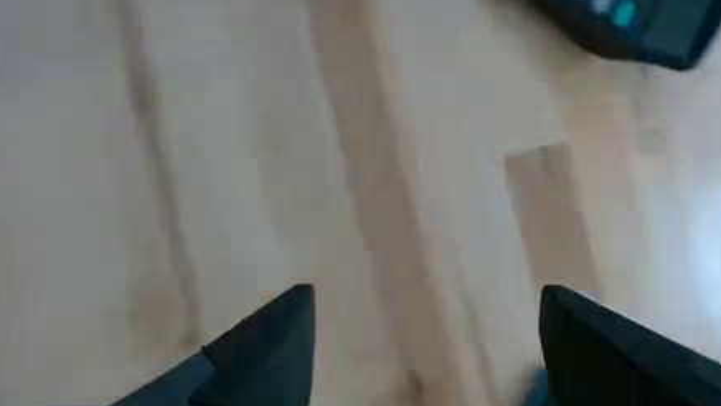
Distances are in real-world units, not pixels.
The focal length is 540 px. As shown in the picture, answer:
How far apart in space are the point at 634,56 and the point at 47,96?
0.952ft

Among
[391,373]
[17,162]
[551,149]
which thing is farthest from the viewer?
[551,149]

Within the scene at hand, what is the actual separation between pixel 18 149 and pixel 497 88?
229 mm

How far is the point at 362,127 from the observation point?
267 millimetres

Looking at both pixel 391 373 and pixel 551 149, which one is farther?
pixel 551 149

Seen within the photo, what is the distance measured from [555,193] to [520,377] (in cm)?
10.2

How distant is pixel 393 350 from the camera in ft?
0.846

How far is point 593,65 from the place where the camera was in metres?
0.312

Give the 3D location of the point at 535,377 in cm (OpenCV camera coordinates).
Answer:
(9.4, 9.3, 27.7)

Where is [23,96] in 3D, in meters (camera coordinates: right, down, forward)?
(-0.139, -0.044, 0.228)

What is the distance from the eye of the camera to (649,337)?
0.256 ft

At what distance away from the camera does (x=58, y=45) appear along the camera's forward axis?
23.4 cm

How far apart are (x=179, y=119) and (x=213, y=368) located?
0.634 ft

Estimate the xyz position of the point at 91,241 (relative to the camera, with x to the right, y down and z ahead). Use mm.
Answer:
(-112, 16, 228)

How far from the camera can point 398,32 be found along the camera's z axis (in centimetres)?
27.9

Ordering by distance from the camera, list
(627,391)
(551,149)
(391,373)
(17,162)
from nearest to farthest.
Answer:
(627,391)
(17,162)
(391,373)
(551,149)

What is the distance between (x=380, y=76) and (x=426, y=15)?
4.5 cm

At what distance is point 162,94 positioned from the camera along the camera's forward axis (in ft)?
0.797

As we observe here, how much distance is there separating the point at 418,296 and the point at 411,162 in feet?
0.221

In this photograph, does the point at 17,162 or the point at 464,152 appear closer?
the point at 17,162

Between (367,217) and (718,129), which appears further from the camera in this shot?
(718,129)

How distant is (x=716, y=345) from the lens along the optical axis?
0.315 metres

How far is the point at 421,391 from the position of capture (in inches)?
10.20
